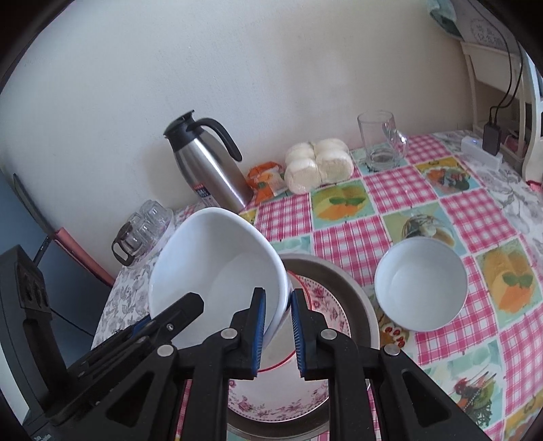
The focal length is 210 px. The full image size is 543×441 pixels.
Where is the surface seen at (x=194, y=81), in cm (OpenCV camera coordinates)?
(-21.4, -41.6, 40.4)

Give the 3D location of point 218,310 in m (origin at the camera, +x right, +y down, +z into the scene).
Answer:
(-0.050, 0.062, 0.170)

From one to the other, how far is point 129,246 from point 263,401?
2.227 feet

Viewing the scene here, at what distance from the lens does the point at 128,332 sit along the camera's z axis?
134mm

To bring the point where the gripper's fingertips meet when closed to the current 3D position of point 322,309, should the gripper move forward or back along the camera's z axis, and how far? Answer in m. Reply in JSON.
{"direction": "forward", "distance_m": 0.097}

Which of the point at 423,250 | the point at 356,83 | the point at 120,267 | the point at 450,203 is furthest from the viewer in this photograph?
the point at 120,267

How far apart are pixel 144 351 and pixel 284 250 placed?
0.309 meters

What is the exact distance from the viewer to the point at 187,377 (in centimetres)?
6.4

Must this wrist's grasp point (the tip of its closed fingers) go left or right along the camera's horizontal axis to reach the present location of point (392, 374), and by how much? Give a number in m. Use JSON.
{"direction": "right", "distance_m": 0.039}

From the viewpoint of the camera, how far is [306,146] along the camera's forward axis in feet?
1.464

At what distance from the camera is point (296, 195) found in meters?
0.460

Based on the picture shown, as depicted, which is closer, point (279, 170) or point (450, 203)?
point (450, 203)

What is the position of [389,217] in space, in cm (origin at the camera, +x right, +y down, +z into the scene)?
(19.1, -3.6, 31.1)

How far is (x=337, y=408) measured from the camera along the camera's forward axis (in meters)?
0.042

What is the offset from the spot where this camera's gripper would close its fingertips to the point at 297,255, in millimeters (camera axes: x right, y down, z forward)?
(27, -15, 139)

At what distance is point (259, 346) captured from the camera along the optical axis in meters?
0.077

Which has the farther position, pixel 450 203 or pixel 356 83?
pixel 356 83

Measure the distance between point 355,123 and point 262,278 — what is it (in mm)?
513

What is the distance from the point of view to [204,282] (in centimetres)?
17.9

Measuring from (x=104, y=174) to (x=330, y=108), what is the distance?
87.6cm

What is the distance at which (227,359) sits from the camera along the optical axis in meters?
0.069

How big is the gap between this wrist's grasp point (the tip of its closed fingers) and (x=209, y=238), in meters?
0.075

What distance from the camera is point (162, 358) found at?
0.059m

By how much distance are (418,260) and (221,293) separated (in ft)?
0.753

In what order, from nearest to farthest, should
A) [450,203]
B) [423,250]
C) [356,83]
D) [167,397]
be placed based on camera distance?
[167,397]
[423,250]
[450,203]
[356,83]

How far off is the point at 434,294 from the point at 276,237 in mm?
289

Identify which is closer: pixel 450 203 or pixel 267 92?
pixel 450 203
